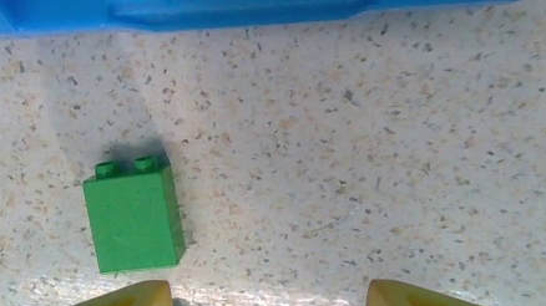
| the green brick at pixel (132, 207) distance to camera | 185mm |
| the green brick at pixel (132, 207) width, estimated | 34mm |
